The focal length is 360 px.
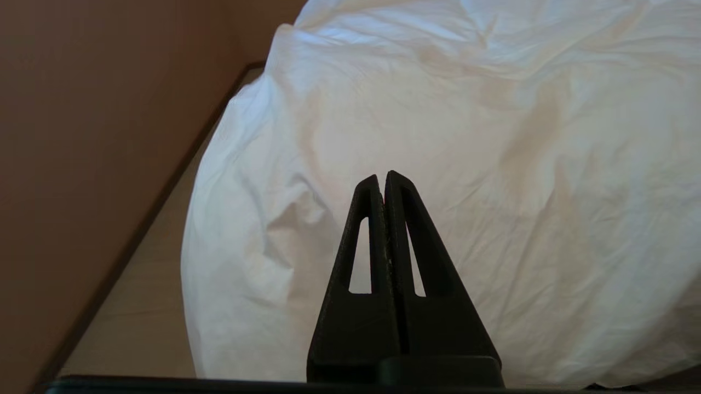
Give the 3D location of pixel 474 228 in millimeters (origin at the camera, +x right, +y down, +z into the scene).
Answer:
(107, 23, 311)

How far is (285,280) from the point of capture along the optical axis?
1.115 ft

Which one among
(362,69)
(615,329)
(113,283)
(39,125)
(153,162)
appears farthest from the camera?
(153,162)

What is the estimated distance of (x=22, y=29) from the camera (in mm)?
955

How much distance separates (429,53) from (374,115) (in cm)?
19.8

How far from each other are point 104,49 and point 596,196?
150.9cm

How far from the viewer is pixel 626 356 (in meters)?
0.303

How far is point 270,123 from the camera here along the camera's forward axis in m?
0.411

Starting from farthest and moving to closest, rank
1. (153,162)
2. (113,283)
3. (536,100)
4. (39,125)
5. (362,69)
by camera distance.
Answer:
(153,162)
(113,283)
(39,125)
(362,69)
(536,100)

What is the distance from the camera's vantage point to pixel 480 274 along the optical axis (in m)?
0.309

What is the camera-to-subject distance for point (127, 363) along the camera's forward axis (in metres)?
0.920

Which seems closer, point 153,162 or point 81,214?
point 81,214

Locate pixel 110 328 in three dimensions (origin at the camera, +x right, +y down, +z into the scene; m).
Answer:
(-0.692, 0.361, 1.013)

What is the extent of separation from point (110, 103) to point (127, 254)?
0.529 meters

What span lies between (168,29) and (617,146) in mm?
1843

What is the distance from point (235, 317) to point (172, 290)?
84.7cm

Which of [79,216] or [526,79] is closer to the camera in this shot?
[526,79]

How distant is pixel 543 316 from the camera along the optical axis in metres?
0.306

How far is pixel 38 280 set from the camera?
0.914 metres

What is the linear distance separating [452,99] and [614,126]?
15.0 cm

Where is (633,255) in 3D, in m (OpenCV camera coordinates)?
(0.237, 0.045, 0.297)

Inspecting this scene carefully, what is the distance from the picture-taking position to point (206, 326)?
0.382 meters
